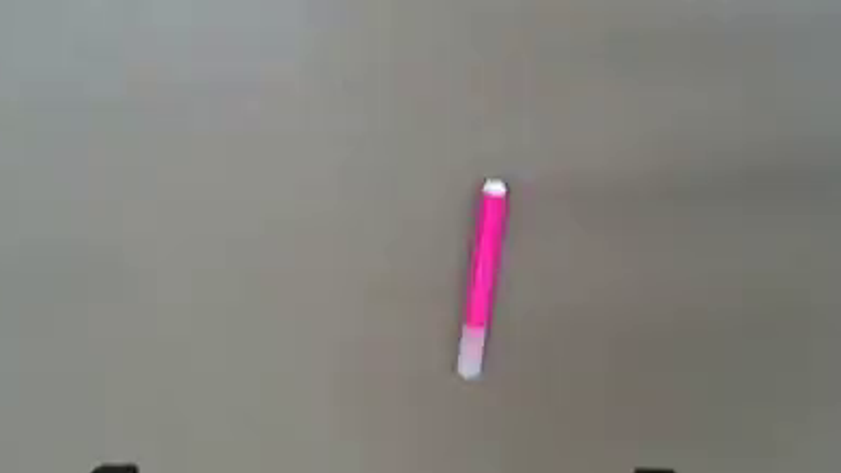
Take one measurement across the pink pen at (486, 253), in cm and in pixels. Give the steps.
Real size ≈ 13.4 cm
Edge pixels: (468, 380), (497, 180)
Size in pixels = sqrt((497 - 468)^2 + (380 - 180)^2) = 202 px
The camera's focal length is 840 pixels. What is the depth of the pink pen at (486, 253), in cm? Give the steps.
Distance = focal length * real size / size in pixels = 840 * 13.4 / 202 = 55.7 cm
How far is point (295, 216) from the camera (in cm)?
53.9
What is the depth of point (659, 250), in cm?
54.0
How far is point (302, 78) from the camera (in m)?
0.52
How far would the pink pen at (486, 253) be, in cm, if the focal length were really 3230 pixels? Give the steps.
Distance = focal length * real size / size in pixels = 3230 * 13.4 / 202 = 214.3 cm
